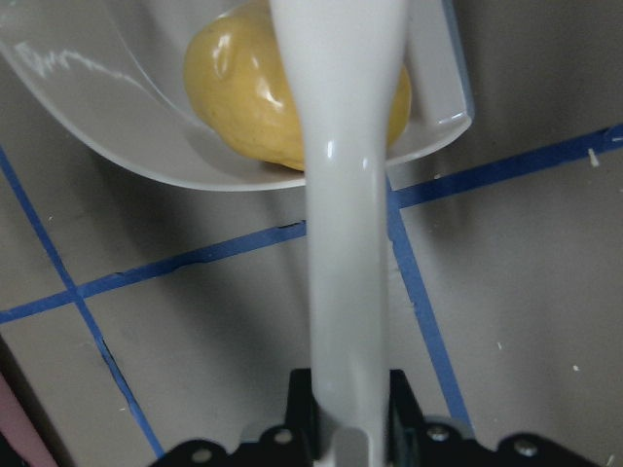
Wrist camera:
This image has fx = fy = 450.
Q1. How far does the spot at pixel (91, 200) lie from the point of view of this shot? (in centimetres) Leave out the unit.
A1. 29.0

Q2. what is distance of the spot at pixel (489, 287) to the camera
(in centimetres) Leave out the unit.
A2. 22.7

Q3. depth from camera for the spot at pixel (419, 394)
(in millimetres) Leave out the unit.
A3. 262

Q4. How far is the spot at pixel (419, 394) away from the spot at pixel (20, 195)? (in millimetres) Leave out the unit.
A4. 291

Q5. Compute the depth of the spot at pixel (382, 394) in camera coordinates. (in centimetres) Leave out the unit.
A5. 13.2

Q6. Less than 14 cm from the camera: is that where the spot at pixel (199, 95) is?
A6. No

